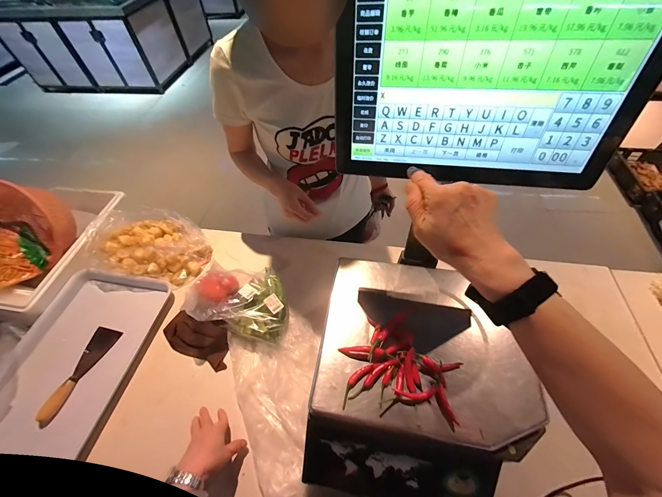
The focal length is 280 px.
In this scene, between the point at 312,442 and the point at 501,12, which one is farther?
the point at 312,442

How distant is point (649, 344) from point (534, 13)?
768 mm

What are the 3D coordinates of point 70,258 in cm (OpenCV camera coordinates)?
(-70.6, 2.6, 77.1)

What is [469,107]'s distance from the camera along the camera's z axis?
0.352 meters

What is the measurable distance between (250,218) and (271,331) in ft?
2.959

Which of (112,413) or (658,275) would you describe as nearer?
(112,413)

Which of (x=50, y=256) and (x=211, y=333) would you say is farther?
(x=50, y=256)

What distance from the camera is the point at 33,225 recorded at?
819 mm

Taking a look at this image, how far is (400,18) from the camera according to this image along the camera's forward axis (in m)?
0.309

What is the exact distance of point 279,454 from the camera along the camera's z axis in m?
0.529

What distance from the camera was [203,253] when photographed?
805mm

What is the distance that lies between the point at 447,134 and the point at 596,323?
2.191 ft

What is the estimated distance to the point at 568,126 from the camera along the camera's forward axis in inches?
13.62

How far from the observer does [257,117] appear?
25.75 inches

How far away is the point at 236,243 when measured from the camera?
853 mm

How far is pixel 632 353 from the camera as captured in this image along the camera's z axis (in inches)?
25.05

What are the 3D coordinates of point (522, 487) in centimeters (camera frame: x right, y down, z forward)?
(32.4, 40.4, 48.1)

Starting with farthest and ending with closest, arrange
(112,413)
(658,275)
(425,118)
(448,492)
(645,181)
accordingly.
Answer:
1. (645,181)
2. (658,275)
3. (112,413)
4. (448,492)
5. (425,118)

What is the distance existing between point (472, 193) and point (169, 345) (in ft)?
2.344

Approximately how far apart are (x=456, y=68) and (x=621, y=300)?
75.6 cm

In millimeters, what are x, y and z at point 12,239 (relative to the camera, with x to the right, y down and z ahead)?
(-882, -25, 789)

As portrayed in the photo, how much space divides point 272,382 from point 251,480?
0.531 feet

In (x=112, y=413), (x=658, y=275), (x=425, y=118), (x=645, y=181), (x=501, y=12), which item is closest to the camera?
(x=501, y=12)
